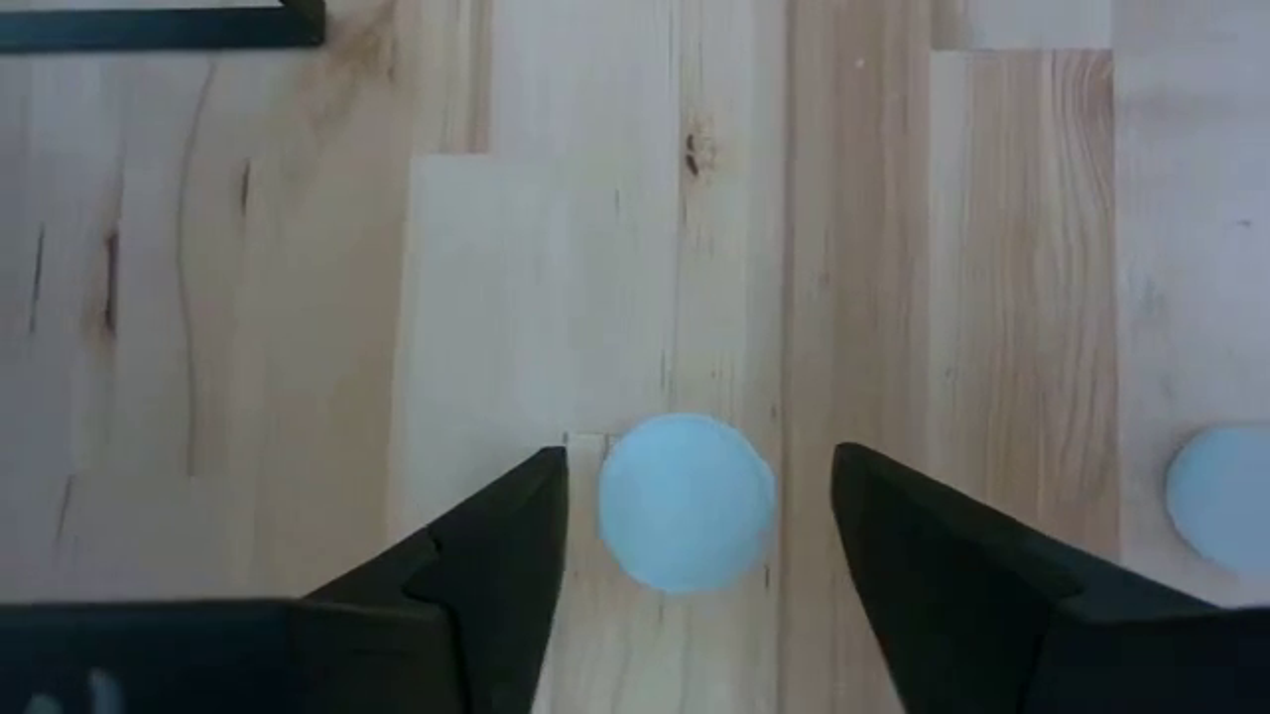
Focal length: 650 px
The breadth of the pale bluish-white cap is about 0.026 m.
